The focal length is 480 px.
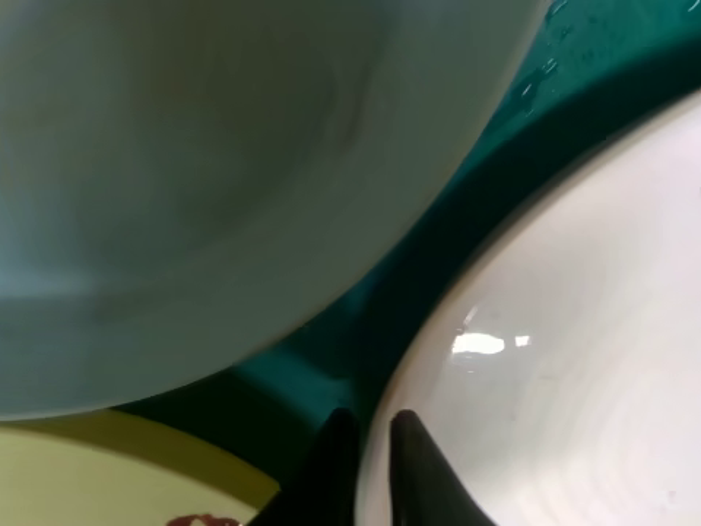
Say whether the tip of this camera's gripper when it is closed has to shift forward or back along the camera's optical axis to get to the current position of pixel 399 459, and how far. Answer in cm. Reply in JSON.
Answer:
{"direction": "back", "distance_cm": 2.0}

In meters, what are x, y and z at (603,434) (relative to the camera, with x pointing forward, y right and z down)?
(0.110, 0.061, 0.041)

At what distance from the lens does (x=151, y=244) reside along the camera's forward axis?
0.09m

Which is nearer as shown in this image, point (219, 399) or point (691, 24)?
point (691, 24)

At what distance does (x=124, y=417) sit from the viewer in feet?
0.35

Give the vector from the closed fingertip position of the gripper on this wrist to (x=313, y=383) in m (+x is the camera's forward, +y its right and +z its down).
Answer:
(0.013, -0.012, -0.007)

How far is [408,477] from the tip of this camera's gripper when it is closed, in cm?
2.8

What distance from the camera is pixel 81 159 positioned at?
8.6 cm

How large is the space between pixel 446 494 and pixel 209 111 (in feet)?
0.23

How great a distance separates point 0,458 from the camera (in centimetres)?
11.3

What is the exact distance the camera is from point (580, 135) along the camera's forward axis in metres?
0.08

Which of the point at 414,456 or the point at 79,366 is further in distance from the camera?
the point at 79,366

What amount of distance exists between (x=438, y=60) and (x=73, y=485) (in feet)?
0.41

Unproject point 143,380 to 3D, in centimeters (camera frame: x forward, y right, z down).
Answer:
(8.8, -3.8, 2.1)

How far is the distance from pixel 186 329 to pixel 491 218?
62mm

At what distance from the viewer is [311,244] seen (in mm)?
85

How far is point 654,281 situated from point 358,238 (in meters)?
0.06

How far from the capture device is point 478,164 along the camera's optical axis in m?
0.09

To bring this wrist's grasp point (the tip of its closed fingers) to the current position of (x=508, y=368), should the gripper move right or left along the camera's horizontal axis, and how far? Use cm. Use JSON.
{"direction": "right", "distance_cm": 3.1}

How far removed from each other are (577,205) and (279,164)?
0.06 meters

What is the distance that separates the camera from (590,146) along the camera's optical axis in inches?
3.36

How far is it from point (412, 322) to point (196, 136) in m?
0.06

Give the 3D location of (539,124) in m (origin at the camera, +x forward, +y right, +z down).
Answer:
(0.083, 0.034, -0.025)

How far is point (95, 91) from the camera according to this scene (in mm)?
81

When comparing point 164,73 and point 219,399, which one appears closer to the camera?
point 164,73
